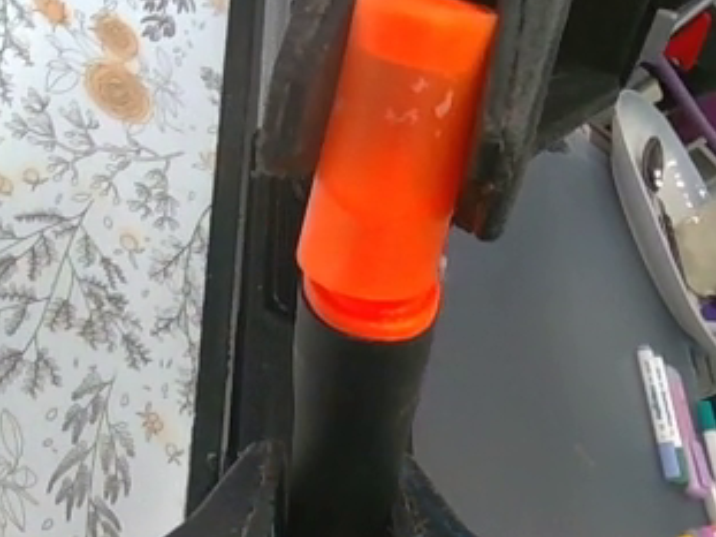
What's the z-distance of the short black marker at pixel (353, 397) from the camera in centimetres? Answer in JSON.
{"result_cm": 10.4}
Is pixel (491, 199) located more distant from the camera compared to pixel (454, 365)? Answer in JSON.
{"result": false}
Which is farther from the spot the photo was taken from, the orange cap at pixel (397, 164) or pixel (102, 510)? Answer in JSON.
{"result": "pixel (102, 510)"}
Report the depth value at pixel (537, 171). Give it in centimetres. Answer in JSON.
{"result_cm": 80.9}
